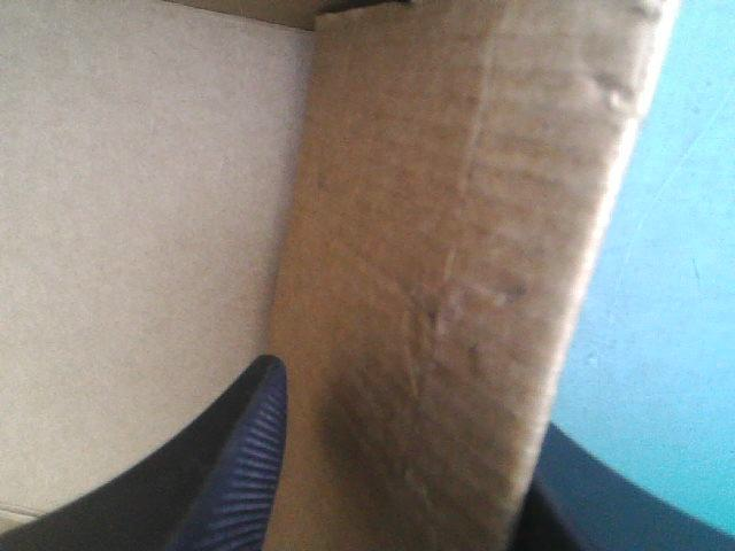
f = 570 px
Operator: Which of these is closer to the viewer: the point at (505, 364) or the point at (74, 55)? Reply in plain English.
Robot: The point at (505, 364) is closer.
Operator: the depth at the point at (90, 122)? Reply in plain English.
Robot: Roughly 18.4 centimeters.
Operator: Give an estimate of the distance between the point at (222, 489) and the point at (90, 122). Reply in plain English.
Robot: It's about 14.9 centimeters.
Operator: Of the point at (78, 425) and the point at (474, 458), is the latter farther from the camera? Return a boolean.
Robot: False
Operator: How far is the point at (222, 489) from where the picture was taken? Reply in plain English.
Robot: Close to 7.4 centimeters.
